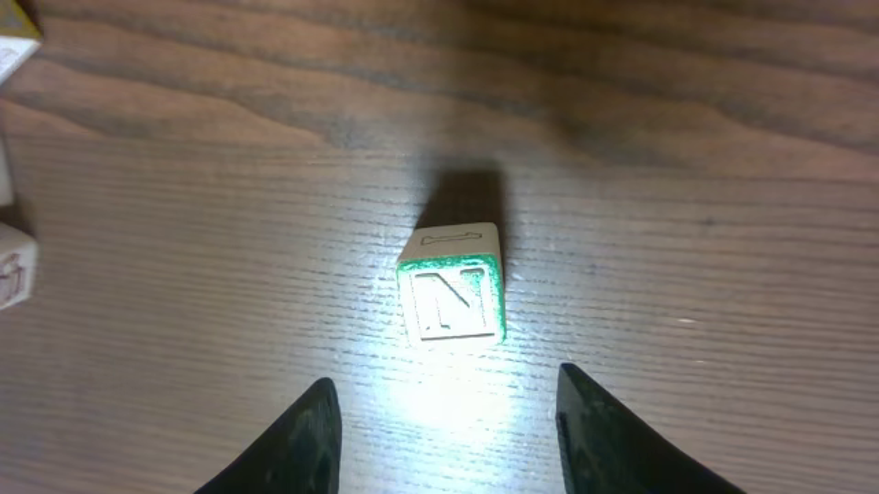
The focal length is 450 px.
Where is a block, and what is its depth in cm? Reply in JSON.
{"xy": [449, 272], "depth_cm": 12.7}
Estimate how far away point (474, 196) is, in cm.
15.0
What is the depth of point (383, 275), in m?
0.163
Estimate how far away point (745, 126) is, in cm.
13.3
